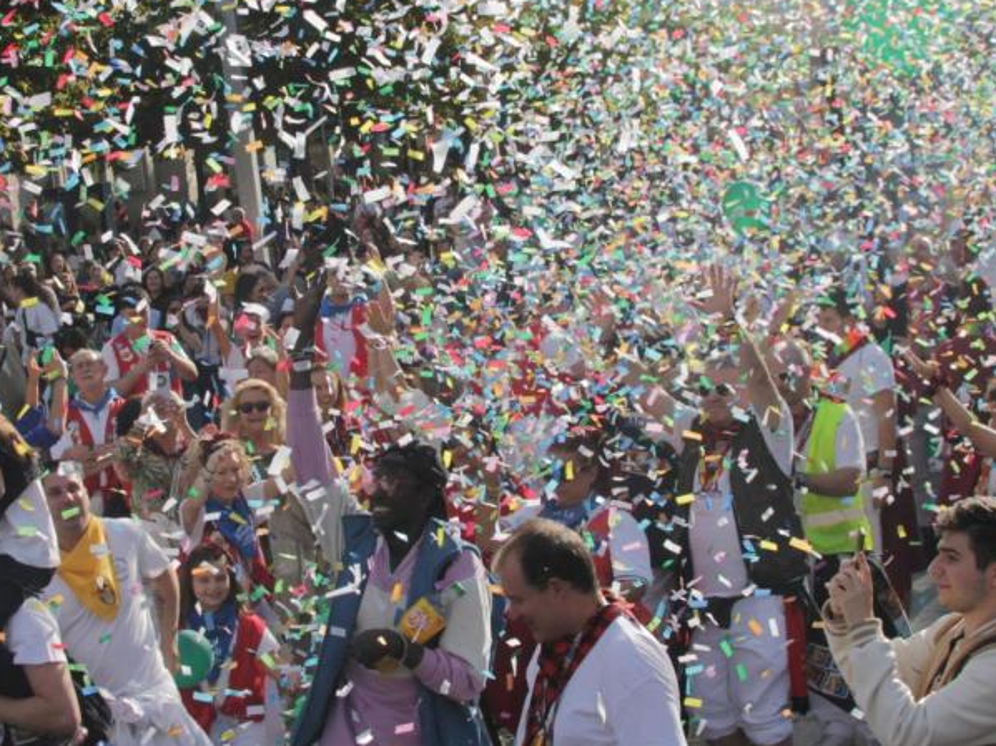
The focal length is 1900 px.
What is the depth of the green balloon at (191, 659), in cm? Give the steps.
Edges: (194, 630), (192, 688)
True size ~ 21.2 cm
Apparent size = sqrt((194 - 192)**2 + (688 - 630)**2) = 58 px
Depth = focal length * true size / apparent size = 1900 * 21.2 / 58 = 694.5 cm
